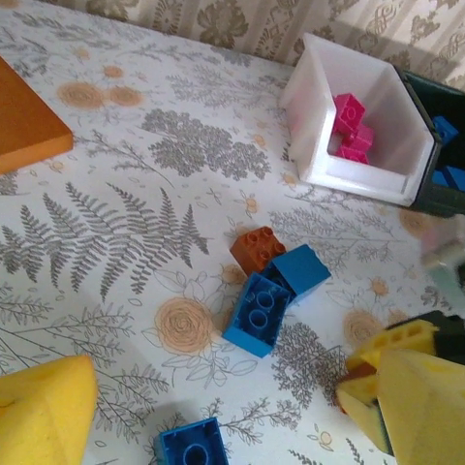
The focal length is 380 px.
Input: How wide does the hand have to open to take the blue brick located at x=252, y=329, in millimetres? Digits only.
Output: 32
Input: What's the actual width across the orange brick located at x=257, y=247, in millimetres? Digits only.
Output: 36
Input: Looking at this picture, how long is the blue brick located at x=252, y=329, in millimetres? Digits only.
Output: 50
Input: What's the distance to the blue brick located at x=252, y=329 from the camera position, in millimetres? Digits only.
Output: 246
